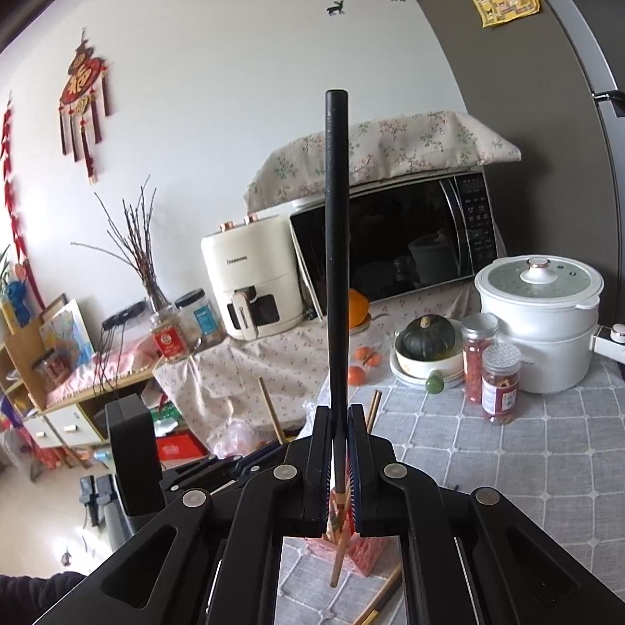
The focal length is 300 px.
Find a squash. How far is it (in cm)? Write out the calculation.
Pixel: (428, 339)
Edges: (425, 315), (425, 361)
Size in pixels = 361 - 315 = 46 px
Actual size ≈ 8.3 cm
Depth = focal length × actual size / size in pixels = 300 × 8.3 / 46 = 54.1 cm
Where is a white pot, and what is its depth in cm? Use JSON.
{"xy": [545, 300], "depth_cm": 33.4}
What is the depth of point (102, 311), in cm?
93.2
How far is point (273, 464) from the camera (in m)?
0.222
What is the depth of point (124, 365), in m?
0.789
